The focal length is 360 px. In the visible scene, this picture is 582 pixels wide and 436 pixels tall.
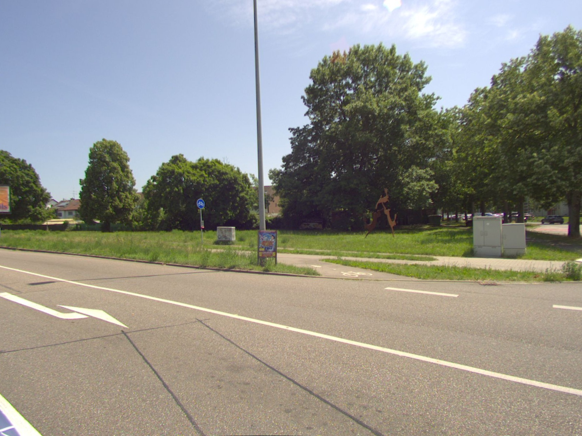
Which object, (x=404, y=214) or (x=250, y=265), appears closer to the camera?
(x=250, y=265)

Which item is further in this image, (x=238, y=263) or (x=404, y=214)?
(x=404, y=214)

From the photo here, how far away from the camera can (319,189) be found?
40035mm

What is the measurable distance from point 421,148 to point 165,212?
37.8m

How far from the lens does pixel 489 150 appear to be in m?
23.6

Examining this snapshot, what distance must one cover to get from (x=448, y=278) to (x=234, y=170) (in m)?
42.7

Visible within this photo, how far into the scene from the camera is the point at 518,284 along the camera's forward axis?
8972mm

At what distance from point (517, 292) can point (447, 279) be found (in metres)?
1.79

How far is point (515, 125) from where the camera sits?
19436mm

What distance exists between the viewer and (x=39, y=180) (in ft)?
214

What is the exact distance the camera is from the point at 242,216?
52356 millimetres

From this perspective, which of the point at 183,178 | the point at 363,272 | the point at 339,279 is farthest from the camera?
the point at 183,178

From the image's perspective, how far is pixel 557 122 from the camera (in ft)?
60.0

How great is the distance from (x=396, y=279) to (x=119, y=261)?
37.0 ft

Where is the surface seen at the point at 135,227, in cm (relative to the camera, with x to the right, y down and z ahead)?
(-2776, 173, 6274)

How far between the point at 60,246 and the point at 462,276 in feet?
71.5

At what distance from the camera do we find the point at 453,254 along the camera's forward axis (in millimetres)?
16102

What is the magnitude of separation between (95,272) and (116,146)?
179 ft

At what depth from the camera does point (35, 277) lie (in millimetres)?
10323

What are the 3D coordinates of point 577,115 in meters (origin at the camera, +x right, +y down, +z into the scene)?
(13.96, -4.88, 18.82)

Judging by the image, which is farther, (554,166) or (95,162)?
(95,162)

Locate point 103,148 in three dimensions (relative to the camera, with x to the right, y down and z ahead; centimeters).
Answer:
(-2969, -1074, 5541)

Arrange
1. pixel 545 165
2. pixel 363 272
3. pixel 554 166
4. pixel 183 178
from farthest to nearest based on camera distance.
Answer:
pixel 183 178
pixel 554 166
pixel 545 165
pixel 363 272
